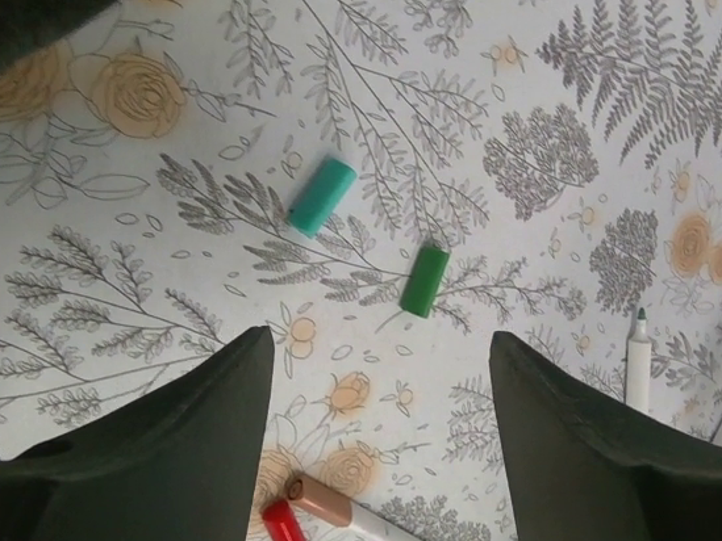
(1) Is it more than 60cm from the camera to the surface at (x=475, y=0)?
A: No
B: Yes
Solution: A
(2) Is it more than 10cm from the camera to the surface at (x=293, y=338)?
A: Yes
B: No
Solution: A
(3) Is it more than 34cm from the camera to the surface at (x=392, y=16)?
A: No
B: Yes
Solution: A
(4) Is it more than 18cm from the camera to the surface at (x=167, y=449)?
A: No
B: Yes
Solution: A
(5) Is it more than 9cm from the camera to the surface at (x=16, y=319)?
A: Yes
B: No
Solution: A
(6) Is it more than 50cm from the camera to the surface at (x=589, y=243)?
A: No
B: Yes
Solution: A
